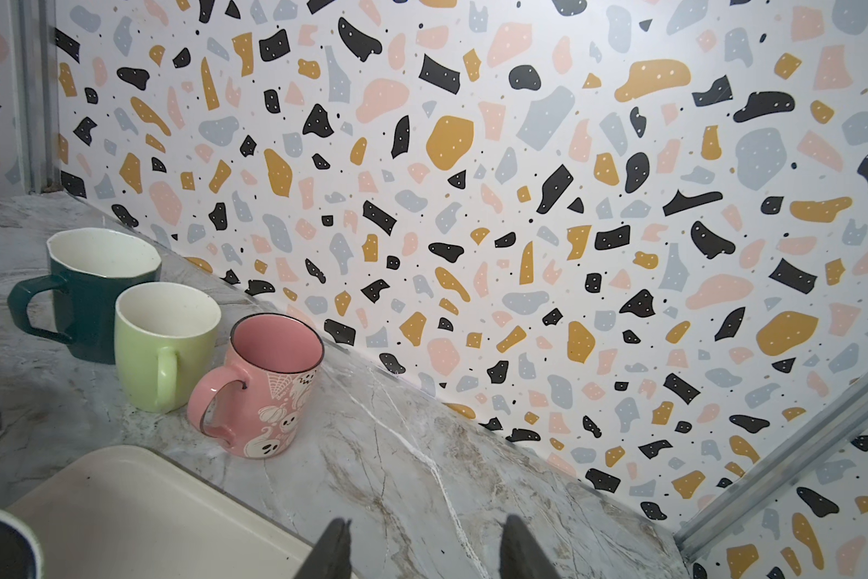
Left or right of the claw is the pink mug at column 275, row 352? left
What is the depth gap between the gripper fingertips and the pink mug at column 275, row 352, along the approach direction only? 0.283 m
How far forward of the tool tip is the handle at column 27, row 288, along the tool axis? 0.224 m
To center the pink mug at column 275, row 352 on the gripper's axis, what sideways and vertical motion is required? left by 0.158 m, down by 0.116 m
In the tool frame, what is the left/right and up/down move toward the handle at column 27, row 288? left by 0.323 m, down by 0.023 m
